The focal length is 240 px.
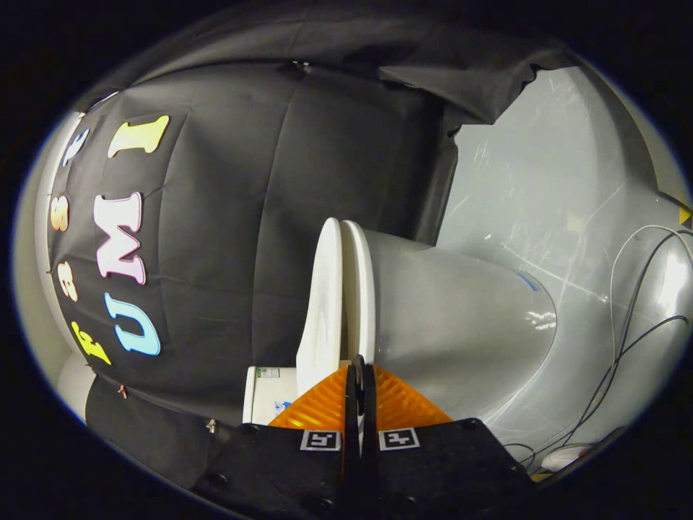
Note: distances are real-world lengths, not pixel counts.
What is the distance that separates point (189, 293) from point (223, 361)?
33.8 cm

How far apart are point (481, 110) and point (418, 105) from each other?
0.245 m

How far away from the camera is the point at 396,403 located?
3.42 inches

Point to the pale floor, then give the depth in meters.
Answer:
(542, 180), 0.313 meters

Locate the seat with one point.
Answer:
[358, 289]

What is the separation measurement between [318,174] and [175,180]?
44.7cm

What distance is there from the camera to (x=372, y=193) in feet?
2.224

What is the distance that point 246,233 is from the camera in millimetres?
640

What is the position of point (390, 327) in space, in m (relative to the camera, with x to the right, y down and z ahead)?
(0.028, 0.051, 0.148)

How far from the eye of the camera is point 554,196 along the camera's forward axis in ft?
0.941

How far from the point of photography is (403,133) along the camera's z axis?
2.077 ft

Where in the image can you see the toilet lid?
(320,303)

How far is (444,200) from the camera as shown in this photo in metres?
0.657

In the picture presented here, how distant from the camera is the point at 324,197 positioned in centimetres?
65.4

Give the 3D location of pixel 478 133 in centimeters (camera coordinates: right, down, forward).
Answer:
(36.0, -41.6, 49.6)

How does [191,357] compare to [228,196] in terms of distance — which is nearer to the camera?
[228,196]

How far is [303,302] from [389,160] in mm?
578

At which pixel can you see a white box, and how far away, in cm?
(268, 393), 36.7 cm

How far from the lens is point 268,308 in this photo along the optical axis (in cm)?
72.3

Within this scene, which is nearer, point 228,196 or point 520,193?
point 520,193
